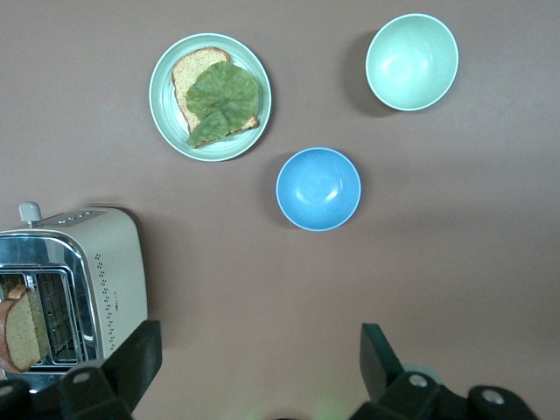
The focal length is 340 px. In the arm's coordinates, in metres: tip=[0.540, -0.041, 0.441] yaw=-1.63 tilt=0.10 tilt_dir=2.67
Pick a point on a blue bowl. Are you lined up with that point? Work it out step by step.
Blue bowl: at (318, 183)
Where the gripper would land: (285, 208)
Offset right in the picture ≈ 0.056 m
Offset up in the picture ≈ 0.037 m
Picture right, in the arm's axes = (cos(yaw), sin(yaw)) = (cos(-1.63), sin(-1.63)) = (-0.059, -0.998)
Picture up, in the arm's axes = (-sin(yaw), cos(yaw)) = (0.998, -0.059)
Move = offset right · picture right + offset up · picture up = 0.056 · (-0.059, -0.998) + 0.037 · (0.998, -0.059) = (0.034, -0.058) m
Target = tip + move = (0.540, -0.041) + (0.034, -0.058) = (0.574, -0.099) m
Length of the move = √(0.034² + (-0.058)²) = 0.067 m
Lined up (within 0.02 m)? 0.067 ≥ 0.02, so no
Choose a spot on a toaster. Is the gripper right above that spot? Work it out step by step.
Toaster: at (76, 258)
Where the gripper would land: (285, 208)
Offset right in the picture ≈ -0.278 m
Offset up in the picture ≈ -0.043 m
Picture right, in the arm's axes = (cos(yaw), sin(yaw)) = (cos(-1.63), sin(-1.63)) = (-0.059, -0.998)
Picture up, in the arm's axes = (-sin(yaw), cos(yaw)) = (0.998, -0.059)
Move = offset right · picture right + offset up · picture up = -0.278 · (-0.059, -0.998) + (-0.043) · (0.998, -0.059) = (-0.027, 0.280) m
Target = tip + move = (0.540, -0.041) + (-0.027, 0.280) = (0.513, 0.239) m
Length of the move = √((-0.027)² + 0.280²) = 0.281 m
Lined up (within 0.02 m)? 0.281 ≥ 0.02, so no
